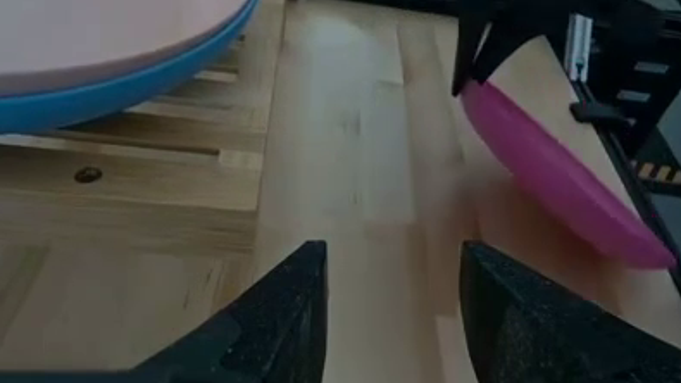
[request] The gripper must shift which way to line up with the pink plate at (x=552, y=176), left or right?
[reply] Right.
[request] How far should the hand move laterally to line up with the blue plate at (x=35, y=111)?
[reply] Left 9.3cm.
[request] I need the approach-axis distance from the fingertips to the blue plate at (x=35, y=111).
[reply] Around 4.5cm.
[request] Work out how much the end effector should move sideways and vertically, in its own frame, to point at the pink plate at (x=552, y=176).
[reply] Right 11.6cm, down 6.7cm.
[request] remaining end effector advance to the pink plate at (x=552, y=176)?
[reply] Around 23.8cm.
